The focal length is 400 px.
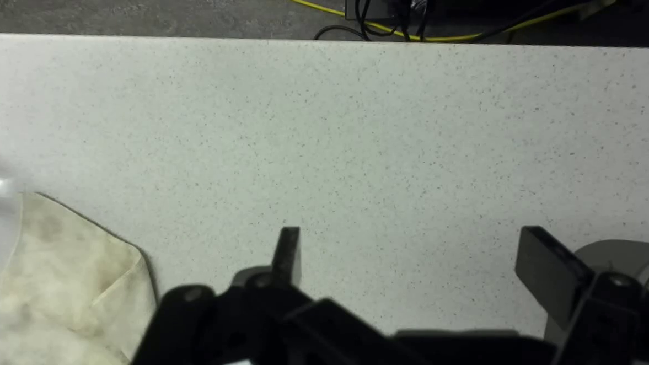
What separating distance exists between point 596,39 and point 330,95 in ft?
3.394

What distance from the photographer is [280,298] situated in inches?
4.25

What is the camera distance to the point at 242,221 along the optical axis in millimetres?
440

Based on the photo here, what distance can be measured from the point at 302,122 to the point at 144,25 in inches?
49.94

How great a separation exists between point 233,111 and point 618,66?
339 mm

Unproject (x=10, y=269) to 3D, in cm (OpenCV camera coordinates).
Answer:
(-42.3, 11.7, 54.9)

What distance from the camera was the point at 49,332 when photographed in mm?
549

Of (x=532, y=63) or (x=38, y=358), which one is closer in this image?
(x=532, y=63)

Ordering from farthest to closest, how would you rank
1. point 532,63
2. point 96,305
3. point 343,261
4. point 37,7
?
point 37,7 > point 96,305 > point 343,261 > point 532,63

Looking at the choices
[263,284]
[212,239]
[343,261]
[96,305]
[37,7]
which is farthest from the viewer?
[37,7]

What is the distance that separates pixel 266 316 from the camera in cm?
10.3

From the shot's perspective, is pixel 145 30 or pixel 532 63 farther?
pixel 145 30

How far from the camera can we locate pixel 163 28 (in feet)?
4.564

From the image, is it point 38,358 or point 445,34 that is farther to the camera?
point 445,34

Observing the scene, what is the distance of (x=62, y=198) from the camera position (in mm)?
506

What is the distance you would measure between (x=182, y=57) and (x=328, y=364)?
408 mm

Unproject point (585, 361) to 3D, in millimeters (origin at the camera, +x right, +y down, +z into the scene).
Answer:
(49, 34, 76)

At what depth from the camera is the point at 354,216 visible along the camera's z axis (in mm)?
400

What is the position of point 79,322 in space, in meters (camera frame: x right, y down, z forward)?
(-0.320, 0.184, 0.530)

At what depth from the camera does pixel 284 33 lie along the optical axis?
128.3cm

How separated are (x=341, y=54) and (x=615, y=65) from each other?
0.222 metres

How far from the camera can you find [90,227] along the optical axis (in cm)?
50.2

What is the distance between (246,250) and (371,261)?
5.53 inches
